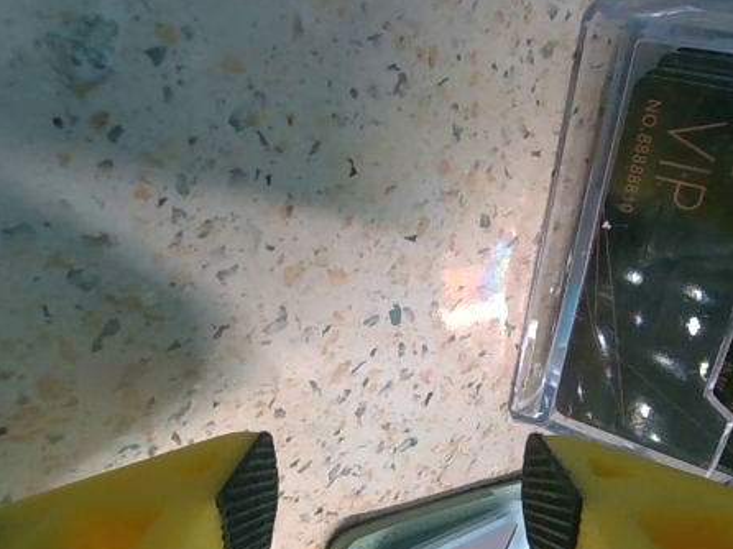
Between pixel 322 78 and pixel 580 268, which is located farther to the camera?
pixel 580 268

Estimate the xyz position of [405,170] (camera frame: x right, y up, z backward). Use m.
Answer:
(0.007, 0.018, -0.108)

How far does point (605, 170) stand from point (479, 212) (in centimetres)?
3.2

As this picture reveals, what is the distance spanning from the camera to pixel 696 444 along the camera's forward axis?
0.482 ft

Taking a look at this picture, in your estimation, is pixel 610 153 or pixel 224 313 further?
pixel 610 153

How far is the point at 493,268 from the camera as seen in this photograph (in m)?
0.138

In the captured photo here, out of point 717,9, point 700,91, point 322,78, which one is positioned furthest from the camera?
point 717,9

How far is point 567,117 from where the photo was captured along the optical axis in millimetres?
131

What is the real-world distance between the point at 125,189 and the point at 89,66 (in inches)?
0.61

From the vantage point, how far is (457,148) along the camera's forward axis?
4.48 inches

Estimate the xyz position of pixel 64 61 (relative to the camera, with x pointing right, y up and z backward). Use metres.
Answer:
(-0.033, 0.023, -0.069)

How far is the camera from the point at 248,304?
0.100 m

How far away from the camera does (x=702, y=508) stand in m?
0.069

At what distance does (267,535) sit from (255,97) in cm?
6.0

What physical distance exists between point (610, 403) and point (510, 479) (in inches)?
1.98

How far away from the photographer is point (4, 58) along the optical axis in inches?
2.57

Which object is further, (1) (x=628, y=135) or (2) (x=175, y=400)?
(1) (x=628, y=135)

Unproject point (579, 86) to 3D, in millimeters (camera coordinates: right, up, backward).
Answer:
(44, 39, -128)

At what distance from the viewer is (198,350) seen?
0.098 metres

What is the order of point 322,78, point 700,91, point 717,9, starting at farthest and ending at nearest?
point 717,9
point 700,91
point 322,78

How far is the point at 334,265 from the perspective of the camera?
0.108m

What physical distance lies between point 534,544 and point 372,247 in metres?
0.052

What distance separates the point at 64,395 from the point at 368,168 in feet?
0.179
